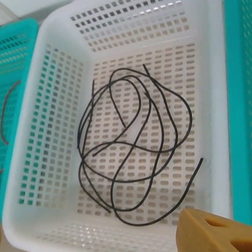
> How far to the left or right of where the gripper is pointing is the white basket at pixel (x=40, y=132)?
It's 7.2 centimeters left.
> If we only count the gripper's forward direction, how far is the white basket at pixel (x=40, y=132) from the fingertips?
About 28.7 centimeters, forward only.
